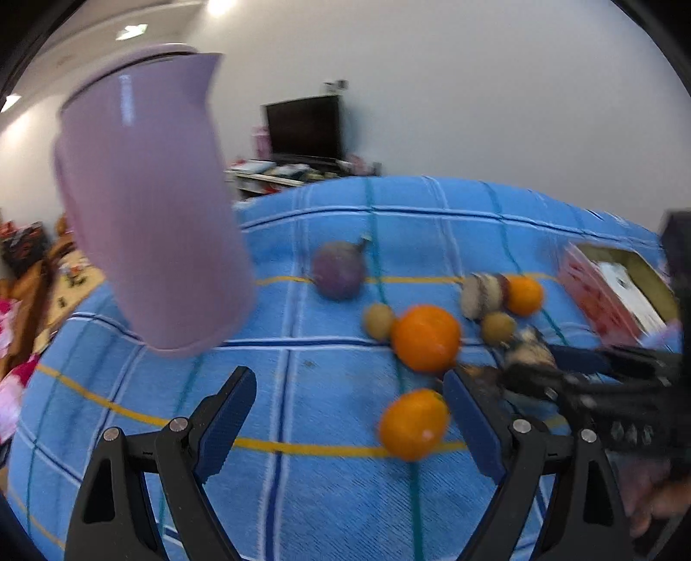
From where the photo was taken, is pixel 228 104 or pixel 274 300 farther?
pixel 228 104

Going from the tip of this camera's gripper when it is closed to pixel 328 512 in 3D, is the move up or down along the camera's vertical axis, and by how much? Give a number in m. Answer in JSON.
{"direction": "down", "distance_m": 0.079}

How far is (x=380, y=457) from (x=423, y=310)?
0.321ft

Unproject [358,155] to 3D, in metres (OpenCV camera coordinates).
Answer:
(0.070, -0.935, 1.564)

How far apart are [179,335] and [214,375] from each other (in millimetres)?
43

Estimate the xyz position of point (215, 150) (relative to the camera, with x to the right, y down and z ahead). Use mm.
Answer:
(-96, -107, 155)

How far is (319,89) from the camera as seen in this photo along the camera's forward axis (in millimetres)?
1411

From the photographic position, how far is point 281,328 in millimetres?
209

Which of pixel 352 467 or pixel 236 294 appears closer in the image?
pixel 352 467

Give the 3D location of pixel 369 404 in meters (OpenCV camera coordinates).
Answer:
(0.014, 0.067, 0.157)

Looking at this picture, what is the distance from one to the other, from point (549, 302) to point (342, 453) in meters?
0.238

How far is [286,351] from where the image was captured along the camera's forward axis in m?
0.191

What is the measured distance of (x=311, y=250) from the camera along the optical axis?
269 mm

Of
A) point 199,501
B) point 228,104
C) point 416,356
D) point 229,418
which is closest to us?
point 199,501

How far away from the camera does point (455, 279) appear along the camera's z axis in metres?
0.247

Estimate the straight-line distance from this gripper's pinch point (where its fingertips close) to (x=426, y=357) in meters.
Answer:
0.057

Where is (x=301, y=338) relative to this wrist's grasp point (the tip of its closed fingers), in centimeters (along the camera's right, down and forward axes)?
(-3.6, -0.4, 7.0)

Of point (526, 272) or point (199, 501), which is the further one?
point (526, 272)

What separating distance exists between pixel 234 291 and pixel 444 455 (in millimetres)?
191

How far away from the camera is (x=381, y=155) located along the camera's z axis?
57.77 inches

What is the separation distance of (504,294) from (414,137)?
1409 mm

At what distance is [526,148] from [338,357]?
1.323 m

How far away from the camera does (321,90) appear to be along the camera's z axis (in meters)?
1.400

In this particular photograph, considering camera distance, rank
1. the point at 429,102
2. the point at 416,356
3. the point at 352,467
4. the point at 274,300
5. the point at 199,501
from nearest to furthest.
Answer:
the point at 199,501, the point at 352,467, the point at 416,356, the point at 274,300, the point at 429,102

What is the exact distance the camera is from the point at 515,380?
12.7cm

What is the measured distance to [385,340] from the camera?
0.627 ft

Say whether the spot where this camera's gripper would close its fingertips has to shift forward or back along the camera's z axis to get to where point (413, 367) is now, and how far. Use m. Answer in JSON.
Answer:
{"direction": "forward", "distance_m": 0.036}
